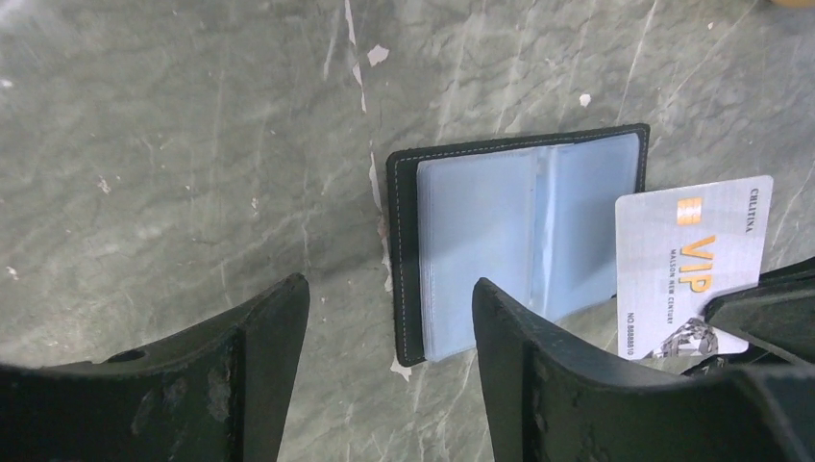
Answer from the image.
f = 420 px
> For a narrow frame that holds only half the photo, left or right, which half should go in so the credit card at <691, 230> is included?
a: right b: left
a
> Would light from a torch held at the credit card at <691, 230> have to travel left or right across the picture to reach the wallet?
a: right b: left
b
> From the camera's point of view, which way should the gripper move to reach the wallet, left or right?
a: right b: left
a
